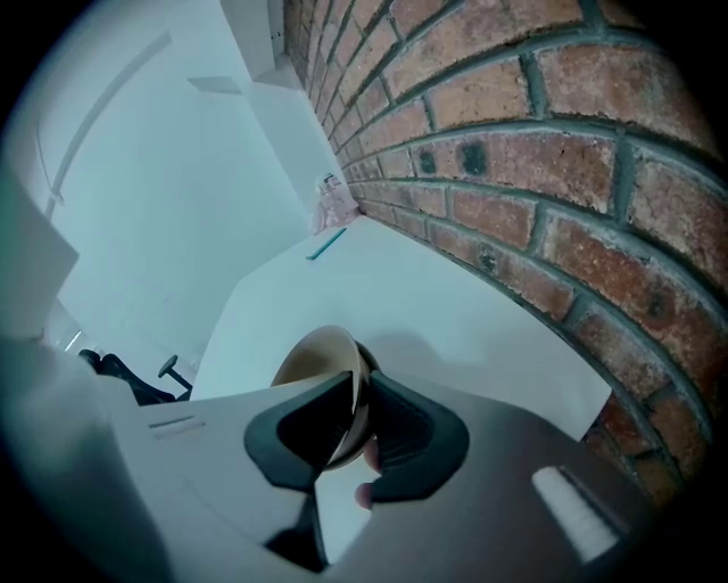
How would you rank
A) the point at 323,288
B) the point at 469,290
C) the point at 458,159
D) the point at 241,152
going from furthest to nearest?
the point at 241,152, the point at 323,288, the point at 469,290, the point at 458,159

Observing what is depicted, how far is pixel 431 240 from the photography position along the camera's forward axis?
0.960 ft

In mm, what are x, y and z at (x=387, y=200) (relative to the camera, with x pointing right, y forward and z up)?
(57, 375, 204)

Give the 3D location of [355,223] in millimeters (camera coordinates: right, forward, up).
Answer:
(-26, 563, 219)

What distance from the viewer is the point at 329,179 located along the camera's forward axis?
1.605ft

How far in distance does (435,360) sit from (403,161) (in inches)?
11.35

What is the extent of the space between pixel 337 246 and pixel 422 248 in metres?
0.254

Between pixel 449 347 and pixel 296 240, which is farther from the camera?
pixel 296 240

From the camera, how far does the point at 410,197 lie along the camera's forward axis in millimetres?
281

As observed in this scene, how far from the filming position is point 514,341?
5.37 inches

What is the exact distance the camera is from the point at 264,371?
9.23 inches

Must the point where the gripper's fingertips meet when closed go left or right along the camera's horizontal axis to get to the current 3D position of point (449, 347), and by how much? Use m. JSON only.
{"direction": "right", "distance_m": 0.098}

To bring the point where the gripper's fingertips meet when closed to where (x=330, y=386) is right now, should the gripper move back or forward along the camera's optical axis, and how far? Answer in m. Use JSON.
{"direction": "back", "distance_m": 0.025}

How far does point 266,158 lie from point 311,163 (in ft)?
0.747

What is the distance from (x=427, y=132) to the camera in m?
0.158

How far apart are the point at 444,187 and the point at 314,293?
289mm

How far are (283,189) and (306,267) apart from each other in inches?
18.47

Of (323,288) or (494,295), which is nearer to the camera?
(494,295)

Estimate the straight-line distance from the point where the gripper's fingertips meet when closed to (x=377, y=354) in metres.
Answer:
0.093

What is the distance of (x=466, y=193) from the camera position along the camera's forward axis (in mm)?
164

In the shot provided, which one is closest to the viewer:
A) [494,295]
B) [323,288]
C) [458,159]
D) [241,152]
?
[458,159]

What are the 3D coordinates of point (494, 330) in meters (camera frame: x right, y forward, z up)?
(0.140, 0.155, -0.046)

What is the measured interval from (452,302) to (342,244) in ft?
1.144

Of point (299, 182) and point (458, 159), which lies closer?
point (458, 159)

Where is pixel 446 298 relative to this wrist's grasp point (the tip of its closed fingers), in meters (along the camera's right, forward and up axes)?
(0.116, 0.104, 0.039)

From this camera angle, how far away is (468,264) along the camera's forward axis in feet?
0.747

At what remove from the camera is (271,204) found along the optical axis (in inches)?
26.52
